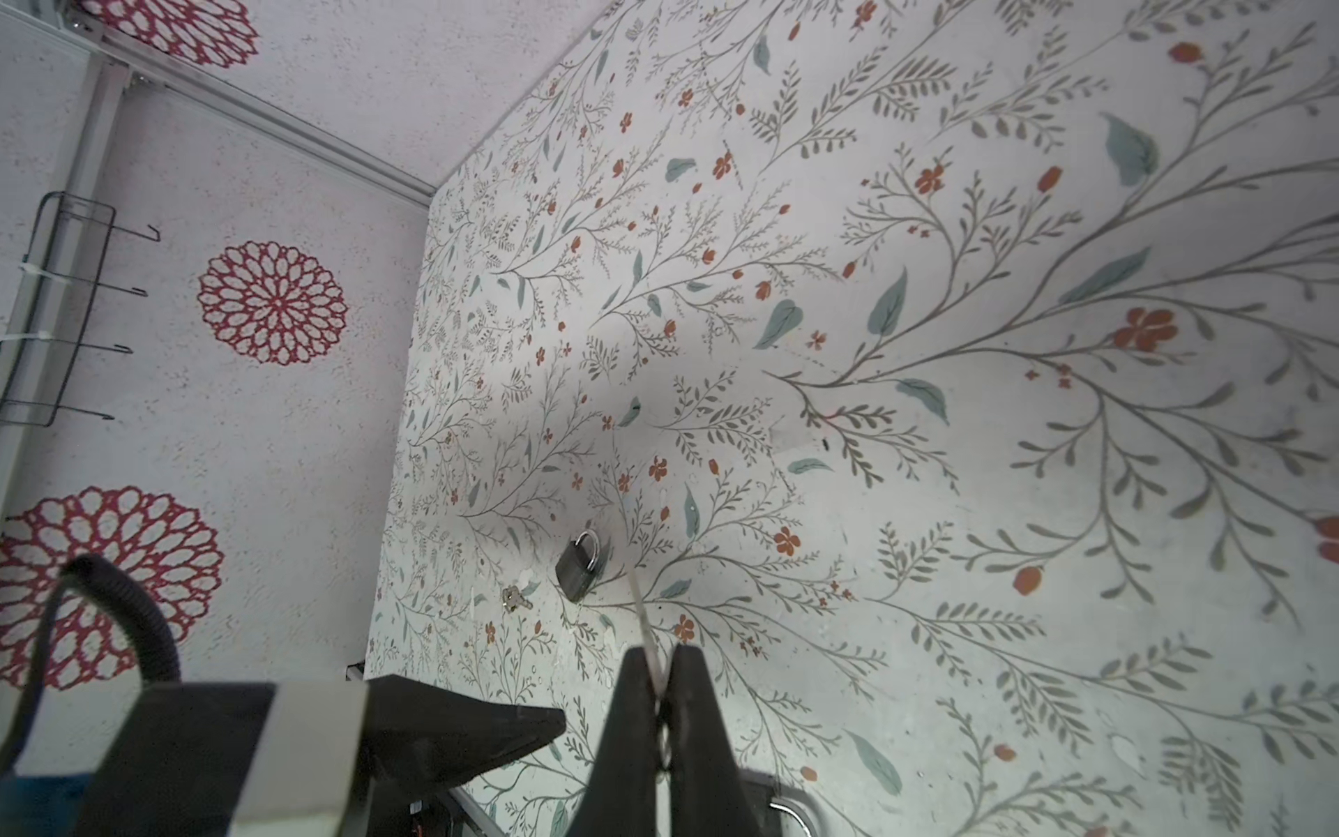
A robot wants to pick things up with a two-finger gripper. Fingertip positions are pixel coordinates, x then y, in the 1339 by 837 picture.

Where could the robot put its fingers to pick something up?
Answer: [[570, 535], [599, 591]]

